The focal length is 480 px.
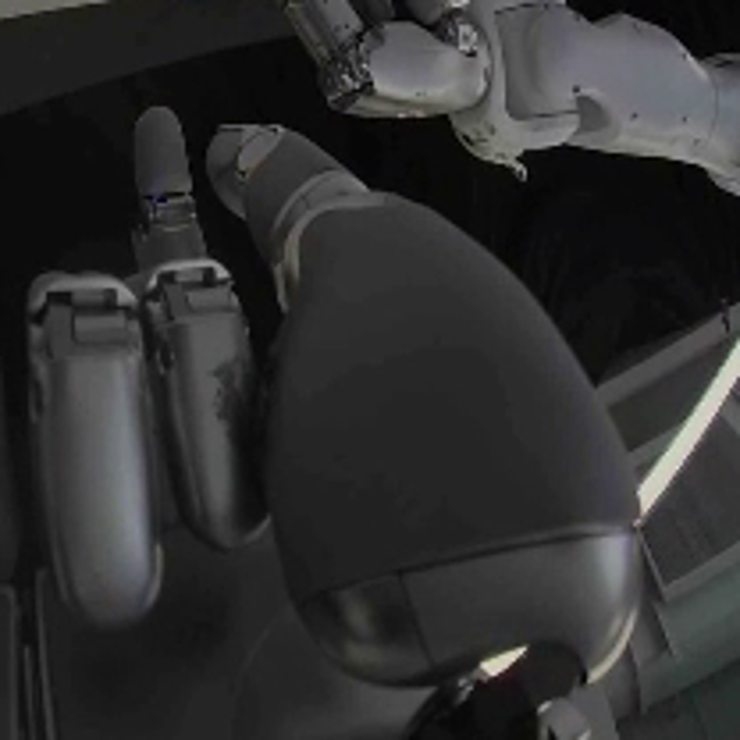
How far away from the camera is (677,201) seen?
4.316 feet

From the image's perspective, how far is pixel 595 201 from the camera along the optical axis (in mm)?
1302

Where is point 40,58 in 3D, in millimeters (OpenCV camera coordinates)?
(-233, -170, 252)

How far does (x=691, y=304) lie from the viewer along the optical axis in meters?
1.470

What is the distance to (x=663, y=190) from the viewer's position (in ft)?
4.262

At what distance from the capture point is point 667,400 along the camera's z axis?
8.694 ft

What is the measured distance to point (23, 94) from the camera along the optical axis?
277 mm

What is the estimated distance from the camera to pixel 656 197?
51.51 inches

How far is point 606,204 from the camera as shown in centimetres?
130.8

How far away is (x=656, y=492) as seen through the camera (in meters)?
1.496

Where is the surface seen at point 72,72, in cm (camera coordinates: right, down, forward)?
(-24.4, -19.0, 30.7)

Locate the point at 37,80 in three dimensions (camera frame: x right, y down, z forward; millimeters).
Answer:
(-253, -170, 274)
